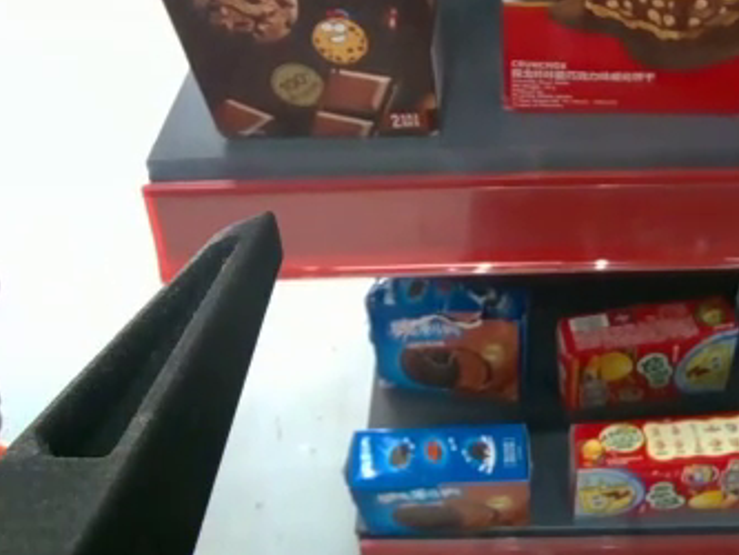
the brown cookie box at 287,1 depth estimate	247 millimeters
the surface at 458,205 camera distance	275 millimeters
camera range to the surface at 214,21	258 millimeters
